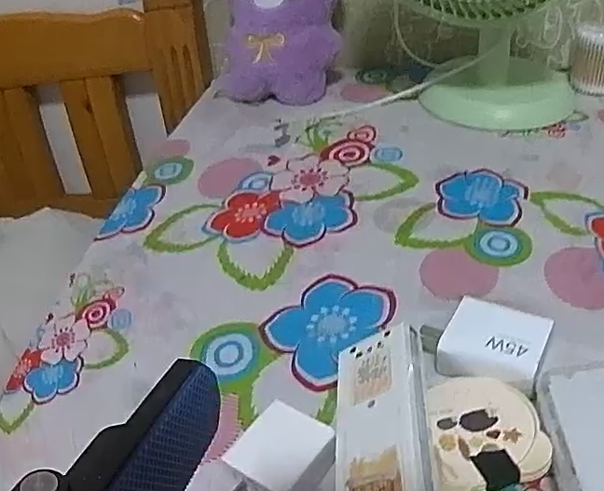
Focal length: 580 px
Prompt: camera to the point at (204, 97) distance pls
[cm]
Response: 68.1 cm.

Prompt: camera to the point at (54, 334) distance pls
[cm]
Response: 37.7 cm.

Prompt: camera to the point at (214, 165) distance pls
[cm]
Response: 53.6 cm.

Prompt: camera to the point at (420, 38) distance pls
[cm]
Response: 66.4 cm.

